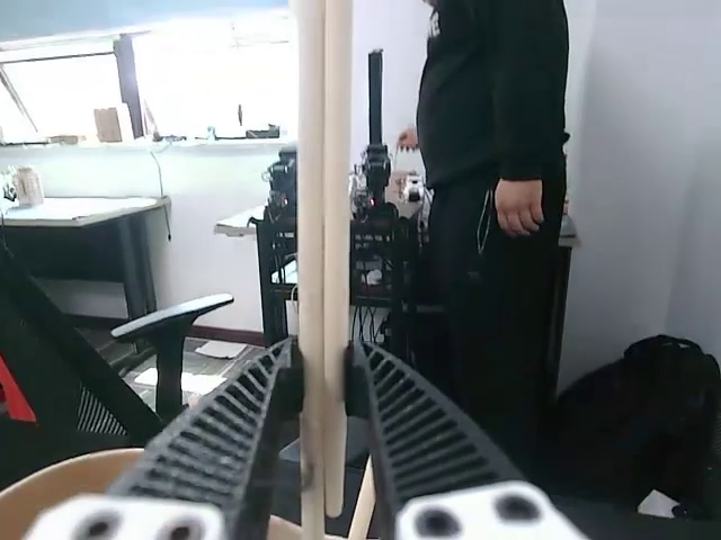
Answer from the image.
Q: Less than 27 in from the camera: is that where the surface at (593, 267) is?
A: nope
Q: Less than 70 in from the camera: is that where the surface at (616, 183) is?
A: yep
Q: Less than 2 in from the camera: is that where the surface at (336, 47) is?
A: nope
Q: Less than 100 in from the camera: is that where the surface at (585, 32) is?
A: yep
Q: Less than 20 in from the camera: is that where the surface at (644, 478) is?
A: nope
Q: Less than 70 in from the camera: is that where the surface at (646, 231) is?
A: yep
